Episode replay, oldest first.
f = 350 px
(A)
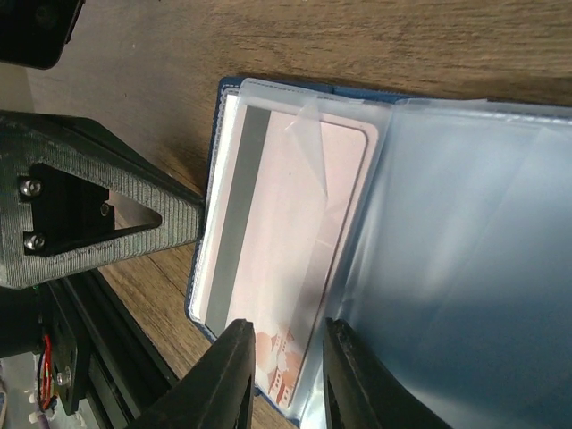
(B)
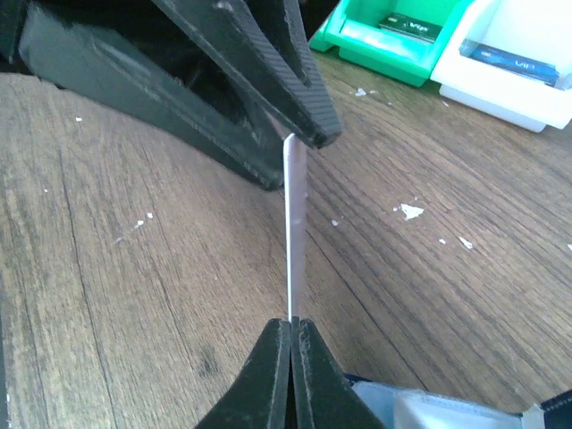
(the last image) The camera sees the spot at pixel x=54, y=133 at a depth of 29.0 cm.
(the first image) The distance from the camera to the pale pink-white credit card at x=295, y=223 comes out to 10.3 cm.
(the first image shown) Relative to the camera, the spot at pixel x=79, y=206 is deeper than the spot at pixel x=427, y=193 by 7.0 cm.
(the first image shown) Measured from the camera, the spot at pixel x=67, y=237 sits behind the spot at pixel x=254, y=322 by 3.0 cm.
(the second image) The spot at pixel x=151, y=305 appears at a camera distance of 19.6 cm.
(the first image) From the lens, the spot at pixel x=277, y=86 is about 11.0 cm away.
